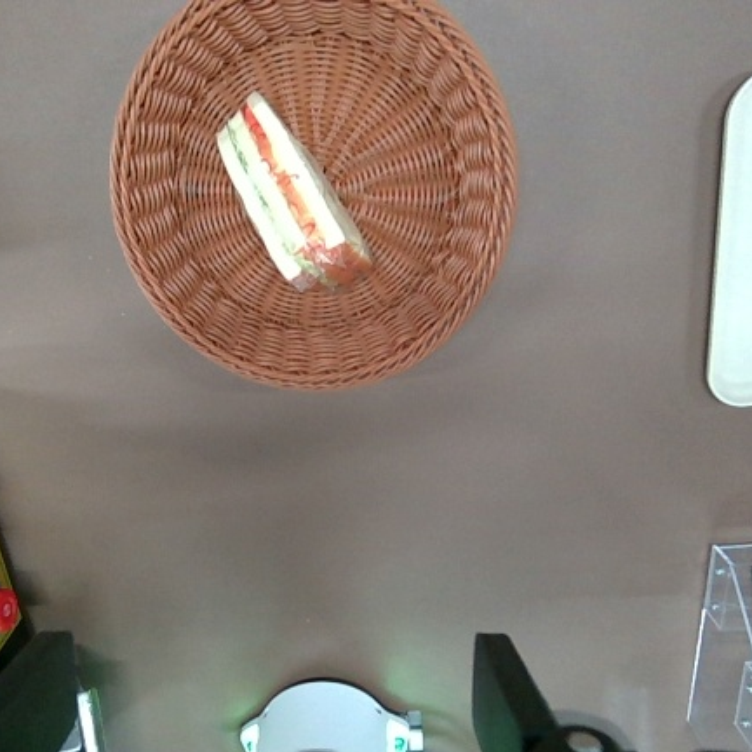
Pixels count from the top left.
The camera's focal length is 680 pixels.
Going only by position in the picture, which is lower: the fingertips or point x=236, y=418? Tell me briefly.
In the picture, the fingertips appear lower than point x=236, y=418.

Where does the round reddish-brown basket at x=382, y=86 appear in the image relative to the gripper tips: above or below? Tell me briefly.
The round reddish-brown basket at x=382, y=86 appears above the gripper tips in the image.

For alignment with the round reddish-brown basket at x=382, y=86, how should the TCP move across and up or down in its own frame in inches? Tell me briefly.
You'd go 2.1 in right and 9.6 in up.

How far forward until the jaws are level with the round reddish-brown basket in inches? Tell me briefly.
It's 14.7 in.

